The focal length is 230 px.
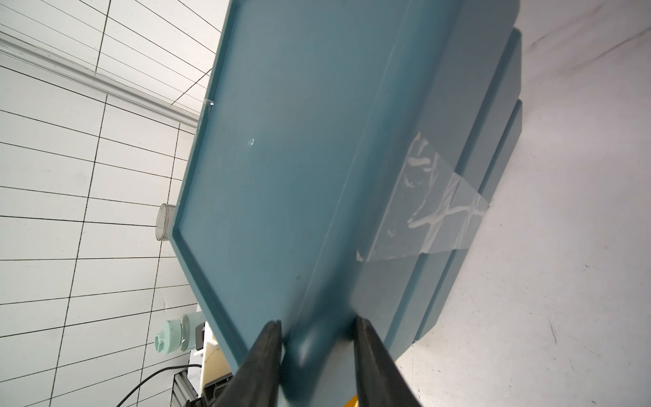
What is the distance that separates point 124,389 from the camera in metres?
0.61

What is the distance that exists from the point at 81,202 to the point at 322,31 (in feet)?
2.39

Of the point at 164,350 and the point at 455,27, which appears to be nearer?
the point at 455,27

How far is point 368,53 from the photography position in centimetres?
8.9

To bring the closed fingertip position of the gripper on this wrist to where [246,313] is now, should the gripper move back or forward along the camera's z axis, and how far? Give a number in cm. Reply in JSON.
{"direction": "forward", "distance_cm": 2.8}

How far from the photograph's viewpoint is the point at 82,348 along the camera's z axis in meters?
0.56

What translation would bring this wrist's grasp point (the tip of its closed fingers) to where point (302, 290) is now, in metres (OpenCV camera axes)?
(-0.007, -0.016, 0.003)

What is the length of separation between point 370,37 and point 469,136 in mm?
73

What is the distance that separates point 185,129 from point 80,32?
0.31 m

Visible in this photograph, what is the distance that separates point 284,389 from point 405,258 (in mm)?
70

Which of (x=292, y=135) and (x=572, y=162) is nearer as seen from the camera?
(x=292, y=135)

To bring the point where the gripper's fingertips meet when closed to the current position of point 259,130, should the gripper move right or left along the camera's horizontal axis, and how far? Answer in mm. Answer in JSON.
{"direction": "left", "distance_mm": 36}

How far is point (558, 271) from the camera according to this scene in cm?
20.0

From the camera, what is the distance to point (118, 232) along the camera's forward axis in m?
0.60

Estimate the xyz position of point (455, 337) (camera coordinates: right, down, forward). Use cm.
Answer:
(14.7, 13.2, 24.0)

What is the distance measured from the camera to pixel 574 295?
0.19 metres

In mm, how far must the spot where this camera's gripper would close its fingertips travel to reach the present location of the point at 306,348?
14

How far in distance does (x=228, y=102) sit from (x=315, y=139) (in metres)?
0.11

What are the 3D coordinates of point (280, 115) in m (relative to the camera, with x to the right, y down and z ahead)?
(-0.020, -0.046, 0.127)

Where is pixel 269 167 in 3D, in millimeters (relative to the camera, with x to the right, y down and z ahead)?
(-27, -19, 128)

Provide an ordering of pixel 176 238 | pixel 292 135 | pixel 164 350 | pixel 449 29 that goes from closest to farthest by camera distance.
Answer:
pixel 449 29, pixel 292 135, pixel 176 238, pixel 164 350

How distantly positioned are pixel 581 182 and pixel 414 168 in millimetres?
228

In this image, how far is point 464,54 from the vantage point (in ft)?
0.26

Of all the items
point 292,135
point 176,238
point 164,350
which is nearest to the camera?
point 292,135

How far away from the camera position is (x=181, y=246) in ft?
0.64

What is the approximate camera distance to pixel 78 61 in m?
0.51

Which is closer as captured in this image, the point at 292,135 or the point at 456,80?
the point at 456,80
